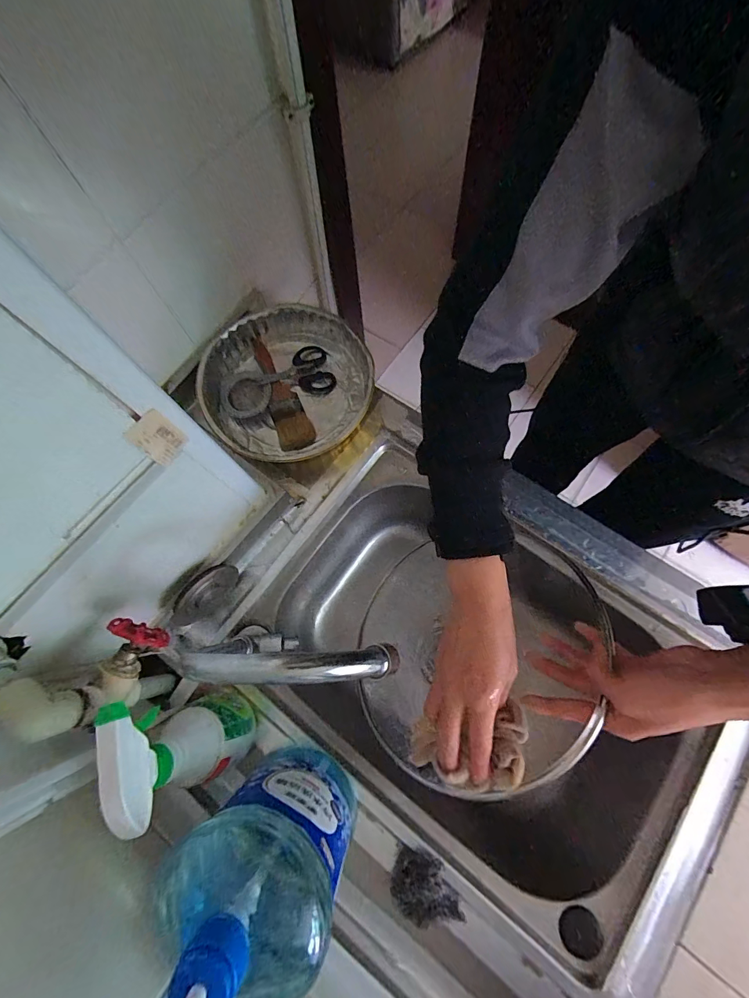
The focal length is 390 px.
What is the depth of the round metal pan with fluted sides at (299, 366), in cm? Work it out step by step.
Endpoints: (195, 384), (374, 384)
Physical span ≈ 25.8 cm
Span in pixels = 374 - 195 = 179 px
Depth = focal length * physical span / span in pixels = 390 * 25.8 / 179 = 56.2 cm
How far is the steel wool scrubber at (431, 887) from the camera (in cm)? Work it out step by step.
Endpoints: (402, 844), (443, 922)
Physical span ≈ 8.6 cm
Span in pixels = sqrt((443 - 402)^2 + (922 - 844)^2) = 88 px
Depth = focal length * physical span / span in pixels = 390 * 8.6 / 88 = 38.1 cm
